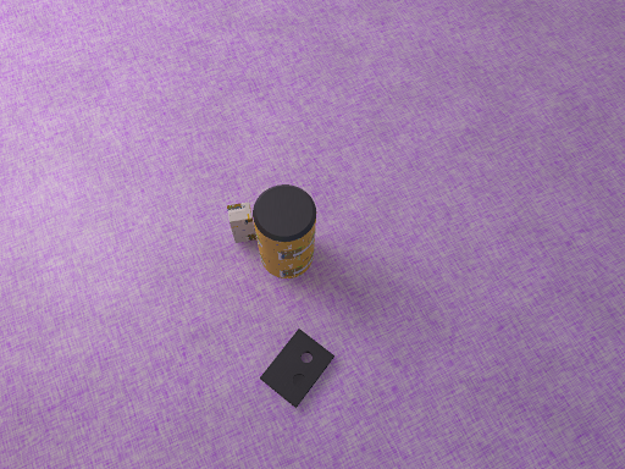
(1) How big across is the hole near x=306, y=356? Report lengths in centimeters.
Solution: 1.3
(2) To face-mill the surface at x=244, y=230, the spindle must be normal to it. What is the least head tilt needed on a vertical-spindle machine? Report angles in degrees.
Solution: 90
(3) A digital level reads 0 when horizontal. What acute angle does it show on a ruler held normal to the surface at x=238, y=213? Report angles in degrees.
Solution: 89
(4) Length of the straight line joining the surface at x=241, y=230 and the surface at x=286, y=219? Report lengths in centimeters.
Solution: 10.6
